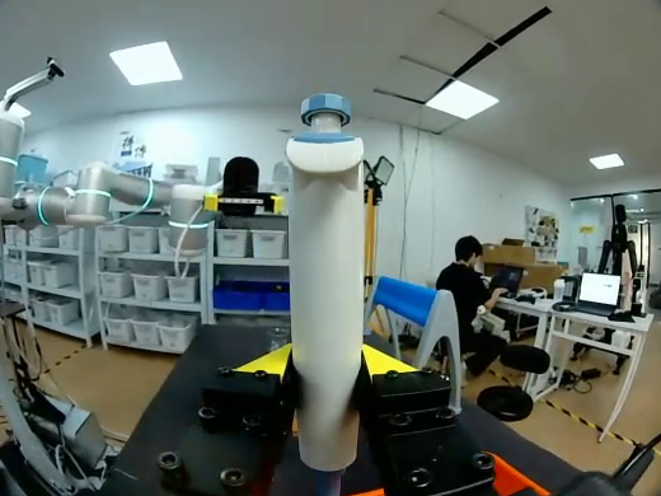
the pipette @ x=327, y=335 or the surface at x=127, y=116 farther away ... The surface at x=127, y=116
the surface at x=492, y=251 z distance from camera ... 3.00 m
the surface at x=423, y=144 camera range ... 3.09 m
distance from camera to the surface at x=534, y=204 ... 3.61 m
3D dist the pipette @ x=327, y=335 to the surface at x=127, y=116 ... 3.65 m
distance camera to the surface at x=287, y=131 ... 2.71 m
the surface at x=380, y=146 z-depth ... 2.96 m
